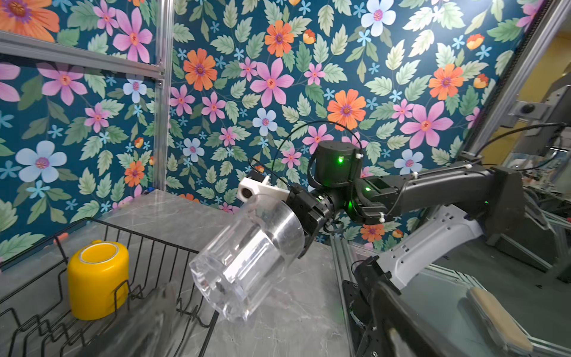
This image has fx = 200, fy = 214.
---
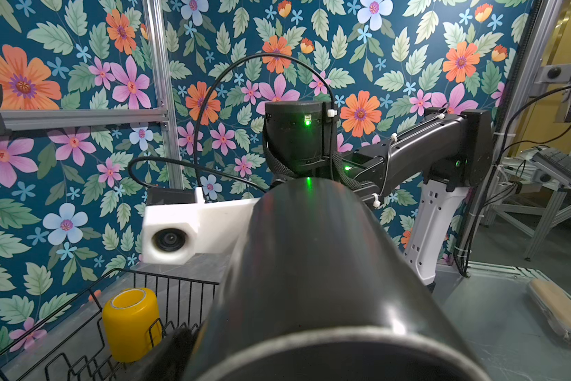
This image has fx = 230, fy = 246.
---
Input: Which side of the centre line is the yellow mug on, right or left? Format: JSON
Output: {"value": "left"}
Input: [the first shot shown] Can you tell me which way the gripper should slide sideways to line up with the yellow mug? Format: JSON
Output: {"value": "left"}
